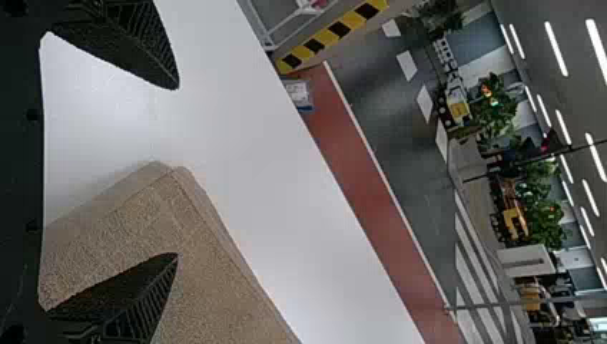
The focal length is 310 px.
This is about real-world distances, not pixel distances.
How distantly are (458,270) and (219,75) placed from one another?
4.727m

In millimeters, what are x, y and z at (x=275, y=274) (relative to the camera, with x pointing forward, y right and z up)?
(342, -31, -115)

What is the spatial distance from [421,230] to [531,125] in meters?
10.033

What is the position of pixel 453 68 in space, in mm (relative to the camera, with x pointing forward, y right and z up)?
(11710, 5680, 3898)

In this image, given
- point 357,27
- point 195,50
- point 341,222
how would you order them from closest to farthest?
point 195,50 → point 341,222 → point 357,27

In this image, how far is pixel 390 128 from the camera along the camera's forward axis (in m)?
4.033

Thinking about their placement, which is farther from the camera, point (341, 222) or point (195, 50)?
point (341, 222)

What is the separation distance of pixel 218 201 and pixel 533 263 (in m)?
7.861

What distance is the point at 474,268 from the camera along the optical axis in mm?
4973

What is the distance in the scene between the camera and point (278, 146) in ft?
1.384

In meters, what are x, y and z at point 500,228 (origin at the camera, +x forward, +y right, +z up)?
(8.186, 5.235, -1.541)

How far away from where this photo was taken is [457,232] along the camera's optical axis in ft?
16.176

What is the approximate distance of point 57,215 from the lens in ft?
0.688

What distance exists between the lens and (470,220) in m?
6.151

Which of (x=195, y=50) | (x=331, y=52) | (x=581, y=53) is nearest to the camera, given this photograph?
(x=195, y=50)

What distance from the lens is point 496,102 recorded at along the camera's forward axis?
7.843 meters

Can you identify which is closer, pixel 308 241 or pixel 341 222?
pixel 308 241

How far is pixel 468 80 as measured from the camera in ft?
37.736

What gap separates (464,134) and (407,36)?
9.822 feet

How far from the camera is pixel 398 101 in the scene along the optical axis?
16.301ft

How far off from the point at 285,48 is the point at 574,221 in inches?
520.07

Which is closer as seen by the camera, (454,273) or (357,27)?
(357,27)

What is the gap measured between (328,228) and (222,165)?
7.47 inches
